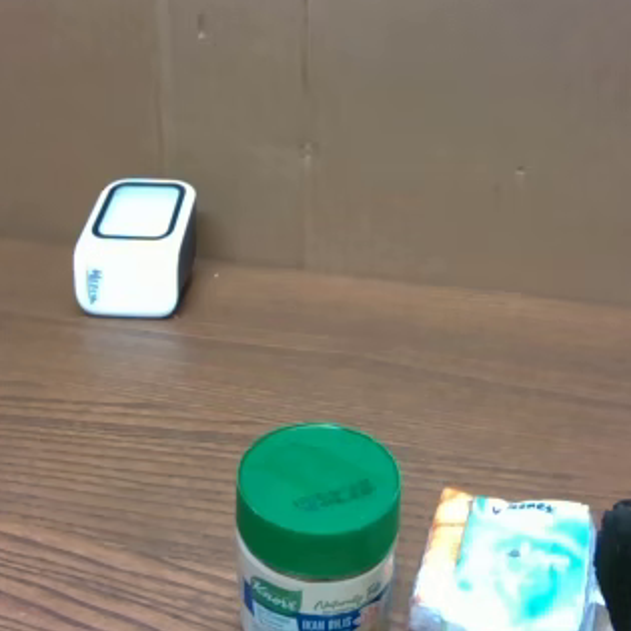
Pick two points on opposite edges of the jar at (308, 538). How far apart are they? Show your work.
True size ≈ 6.1 cm
Opposite edges: (237, 538), (395, 538)
Apparent size = 395 − 237 = 158 px
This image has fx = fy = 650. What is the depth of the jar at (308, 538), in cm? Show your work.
Depth = focal length × true size ÷ apparent size = 650 × 6.1 ÷ 158 = 25.1 cm
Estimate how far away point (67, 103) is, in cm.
66.1
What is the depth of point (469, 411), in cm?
43.6
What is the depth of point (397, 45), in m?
0.55
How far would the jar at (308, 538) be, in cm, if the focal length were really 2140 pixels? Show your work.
Depth = focal length × true size ÷ apparent size = 2140 × 6.1 ÷ 158 = 82.6 cm
